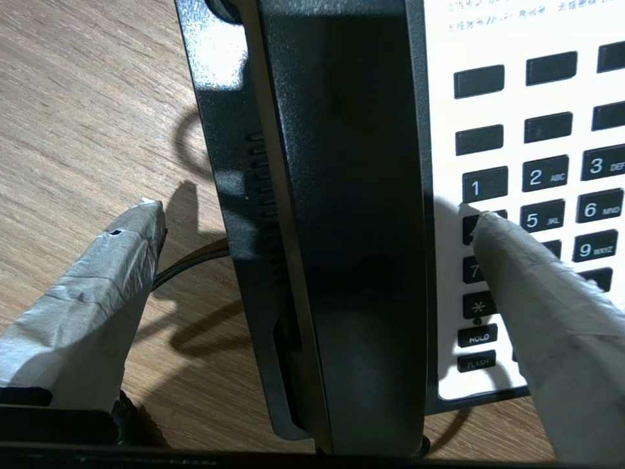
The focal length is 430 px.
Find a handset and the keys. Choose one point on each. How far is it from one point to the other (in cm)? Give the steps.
Handset: pixel (357, 195), depth ≈ 11.3 cm
Keys: pixel (552, 175), depth ≈ 13.5 cm
Gap in the image plane ≈ 6.7 cm
Depth gap = 13.5 - 11.3 = 2.2 cm
Straight-line distance = √(gap in the image plane² + depth gap²) = √(6.7² + 2.2²) = 7.1 cm
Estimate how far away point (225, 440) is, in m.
0.207
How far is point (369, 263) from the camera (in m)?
0.119
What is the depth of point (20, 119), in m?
0.175
